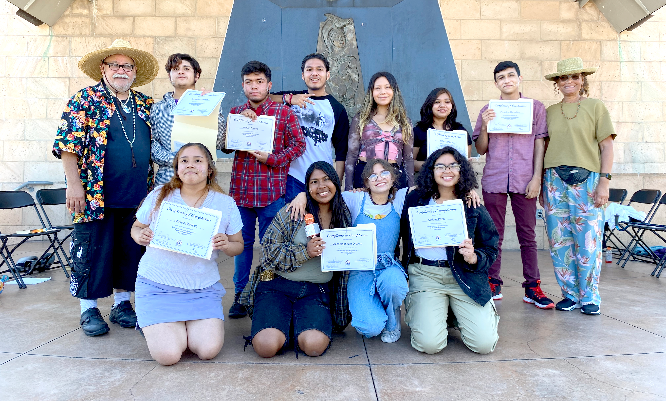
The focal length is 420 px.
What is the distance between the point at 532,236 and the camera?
3.75 meters

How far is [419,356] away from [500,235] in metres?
1.52

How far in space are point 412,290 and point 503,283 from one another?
2031mm

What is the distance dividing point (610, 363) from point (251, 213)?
8.85 ft

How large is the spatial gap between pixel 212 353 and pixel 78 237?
55.8 inches

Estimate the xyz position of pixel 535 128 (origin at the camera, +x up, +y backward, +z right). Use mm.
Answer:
(647, -3752, 1811)

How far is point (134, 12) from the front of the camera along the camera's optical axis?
694 centimetres

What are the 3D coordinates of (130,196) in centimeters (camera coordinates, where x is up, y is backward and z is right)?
(3, -315, -152)

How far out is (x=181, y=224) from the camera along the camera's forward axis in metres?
2.52

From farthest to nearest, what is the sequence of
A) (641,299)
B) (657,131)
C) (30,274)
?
(657,131), (30,274), (641,299)

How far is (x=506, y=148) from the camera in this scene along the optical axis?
12.3 feet

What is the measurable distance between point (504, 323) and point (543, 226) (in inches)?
179

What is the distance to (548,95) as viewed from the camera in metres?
7.06

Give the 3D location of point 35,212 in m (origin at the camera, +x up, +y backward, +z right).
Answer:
(-0.20, -7.05, -5.00)

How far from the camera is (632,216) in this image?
6352 mm

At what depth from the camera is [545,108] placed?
502 centimetres

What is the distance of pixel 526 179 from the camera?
3713 millimetres

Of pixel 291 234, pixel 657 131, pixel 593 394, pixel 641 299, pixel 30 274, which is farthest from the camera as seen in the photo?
pixel 657 131

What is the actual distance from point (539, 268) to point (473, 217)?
131 inches

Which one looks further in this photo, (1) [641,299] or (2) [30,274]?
(2) [30,274]

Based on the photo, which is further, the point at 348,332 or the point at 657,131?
the point at 657,131

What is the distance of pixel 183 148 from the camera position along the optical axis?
2.76 m

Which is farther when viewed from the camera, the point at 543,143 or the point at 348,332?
the point at 543,143
